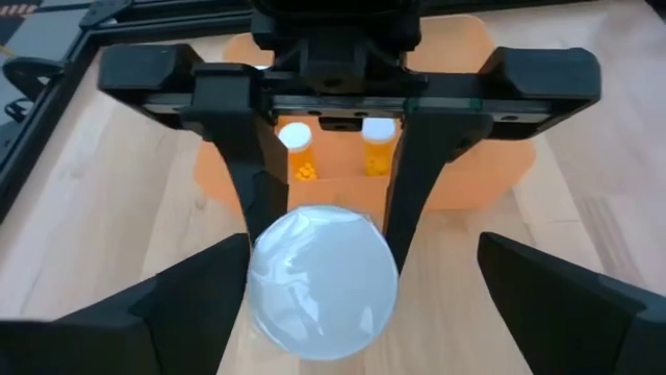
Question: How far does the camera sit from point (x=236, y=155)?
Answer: 12.7 cm.

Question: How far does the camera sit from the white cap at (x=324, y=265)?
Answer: 9.9 cm.

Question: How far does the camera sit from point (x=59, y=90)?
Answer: 40.0 cm.

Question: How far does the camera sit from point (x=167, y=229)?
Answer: 30.6 cm.

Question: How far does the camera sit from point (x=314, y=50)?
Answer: 11.2 cm.

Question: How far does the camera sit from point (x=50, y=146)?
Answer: 37.3 cm.

